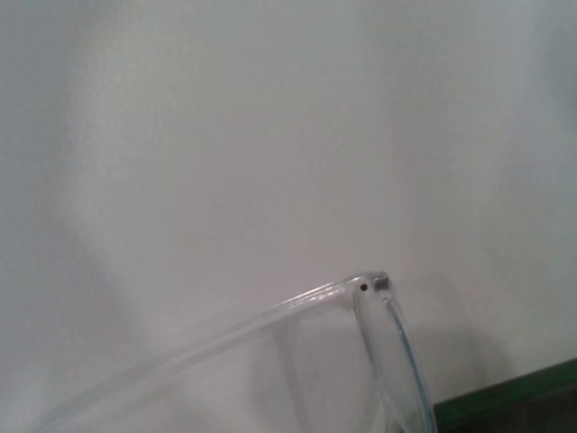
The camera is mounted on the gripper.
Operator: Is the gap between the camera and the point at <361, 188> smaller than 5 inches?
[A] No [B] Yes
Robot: A
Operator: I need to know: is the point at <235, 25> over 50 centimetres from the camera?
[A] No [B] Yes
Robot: A
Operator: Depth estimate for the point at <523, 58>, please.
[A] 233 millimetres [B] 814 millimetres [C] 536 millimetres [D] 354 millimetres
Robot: A
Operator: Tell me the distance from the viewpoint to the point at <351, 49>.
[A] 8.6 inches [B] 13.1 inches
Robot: A
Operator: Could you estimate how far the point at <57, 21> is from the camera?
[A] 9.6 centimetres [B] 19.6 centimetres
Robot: B
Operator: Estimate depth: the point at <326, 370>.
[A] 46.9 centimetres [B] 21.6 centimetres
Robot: B
